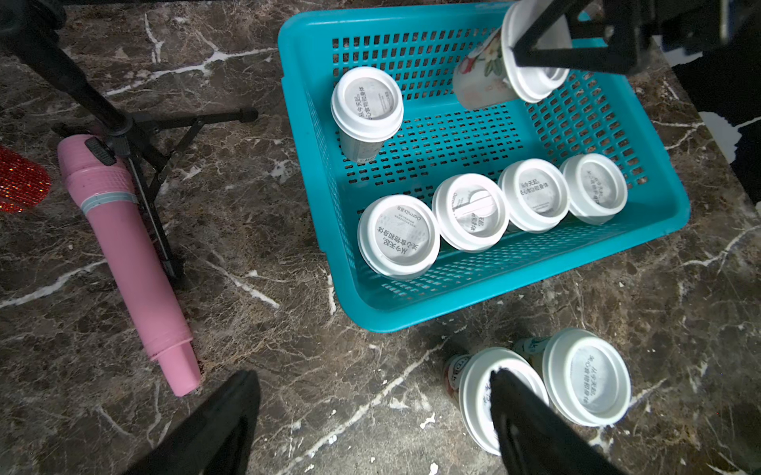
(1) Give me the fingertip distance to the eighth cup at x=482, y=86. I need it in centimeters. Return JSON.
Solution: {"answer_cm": 24.5}
